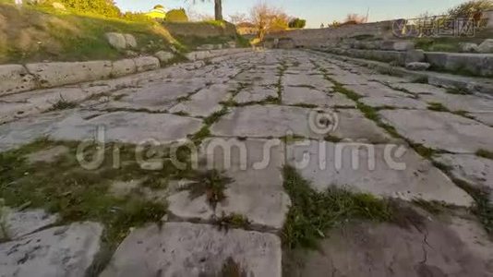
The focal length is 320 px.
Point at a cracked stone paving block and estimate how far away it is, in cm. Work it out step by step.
Location: (374, 172)
Edges: (287, 153), (472, 199)
Apparent span = sqrt((472 - 287)^2 + (199 - 153)^2) = 191 px
True span ≈ 95.0 cm
Distance from the camera = focal length * true span / apparent span = 320 * 95.0 / 191 = 159.2 cm
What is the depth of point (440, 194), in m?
1.362
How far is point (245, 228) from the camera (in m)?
1.173
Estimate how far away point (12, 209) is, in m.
1.246
